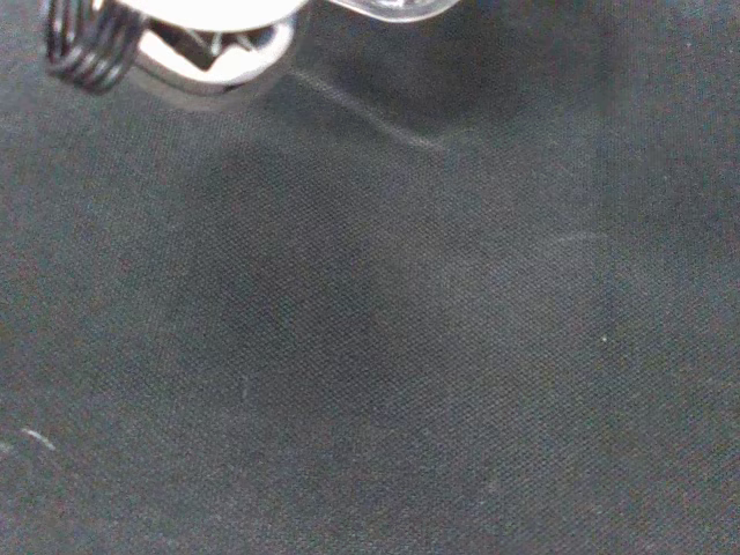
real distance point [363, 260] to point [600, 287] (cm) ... 4.8
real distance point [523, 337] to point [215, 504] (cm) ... 6.4
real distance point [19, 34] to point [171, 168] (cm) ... 4.4
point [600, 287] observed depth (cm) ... 14.1
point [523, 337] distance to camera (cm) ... 13.6
